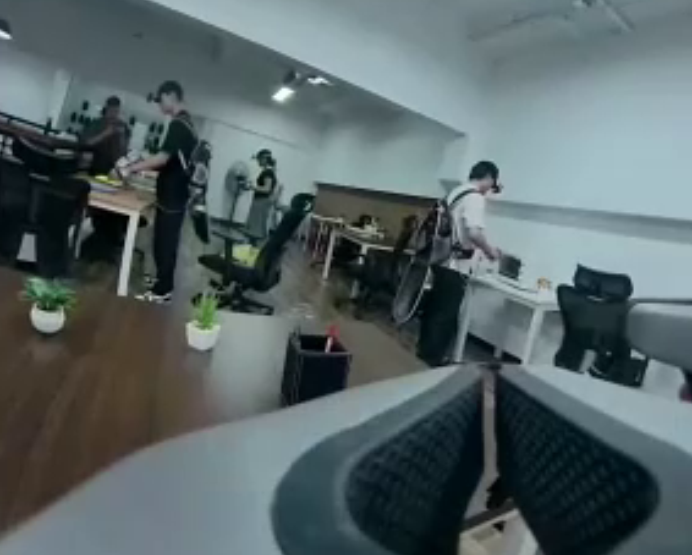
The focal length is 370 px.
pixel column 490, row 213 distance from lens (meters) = 3.41
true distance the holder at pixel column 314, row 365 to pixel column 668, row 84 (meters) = 2.93
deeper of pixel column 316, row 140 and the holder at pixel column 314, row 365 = pixel column 316, row 140
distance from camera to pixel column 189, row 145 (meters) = 2.79
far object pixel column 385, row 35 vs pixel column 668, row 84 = pixel column 385, row 35
